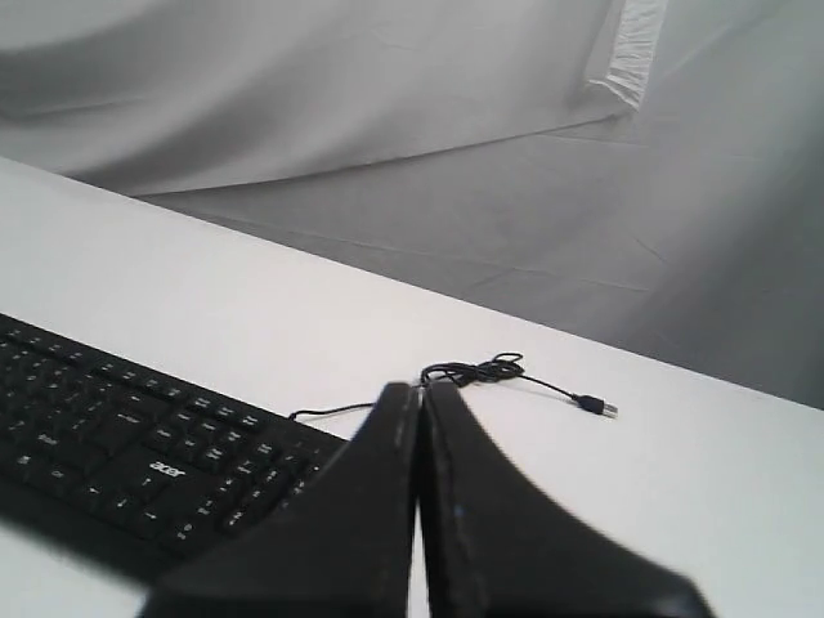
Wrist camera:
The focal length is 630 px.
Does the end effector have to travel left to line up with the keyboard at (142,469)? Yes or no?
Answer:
yes
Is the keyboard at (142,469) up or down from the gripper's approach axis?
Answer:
Shift down.
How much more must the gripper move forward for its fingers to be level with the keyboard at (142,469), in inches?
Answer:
Looks like 8.4in.
